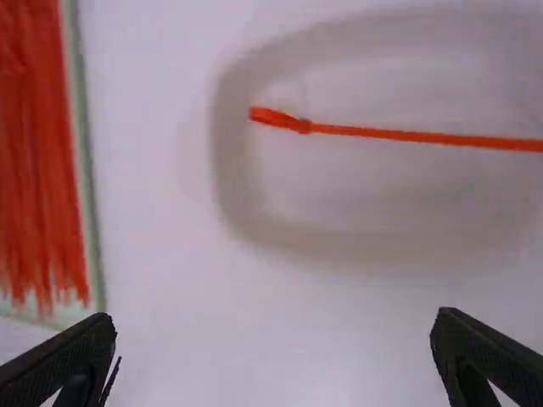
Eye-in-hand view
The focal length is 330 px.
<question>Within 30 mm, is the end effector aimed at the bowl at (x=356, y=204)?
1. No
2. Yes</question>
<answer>1. No</answer>
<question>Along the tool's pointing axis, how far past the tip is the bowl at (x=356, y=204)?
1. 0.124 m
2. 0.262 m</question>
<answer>1. 0.124 m</answer>
